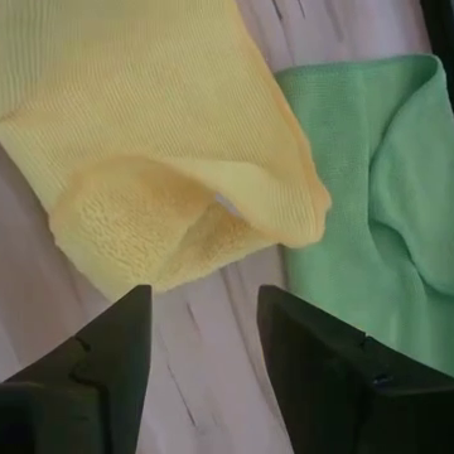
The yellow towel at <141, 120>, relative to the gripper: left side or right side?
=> left
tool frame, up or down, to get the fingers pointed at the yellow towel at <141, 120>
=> up
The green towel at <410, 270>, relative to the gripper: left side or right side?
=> right
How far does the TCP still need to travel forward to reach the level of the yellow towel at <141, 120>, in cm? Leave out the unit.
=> 11.0
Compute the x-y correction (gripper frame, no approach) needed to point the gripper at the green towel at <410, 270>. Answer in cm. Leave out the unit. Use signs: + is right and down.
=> (15.8, 7.0)
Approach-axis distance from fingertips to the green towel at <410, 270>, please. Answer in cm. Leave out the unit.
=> 15.9
